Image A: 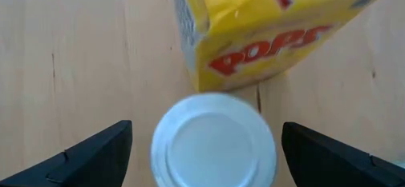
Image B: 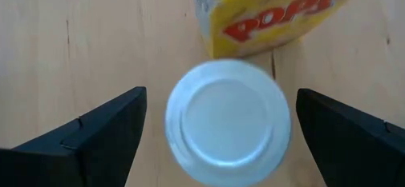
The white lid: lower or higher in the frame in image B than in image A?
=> higher
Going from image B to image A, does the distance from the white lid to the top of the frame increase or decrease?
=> increase
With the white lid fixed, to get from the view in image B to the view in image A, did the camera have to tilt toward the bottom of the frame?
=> no
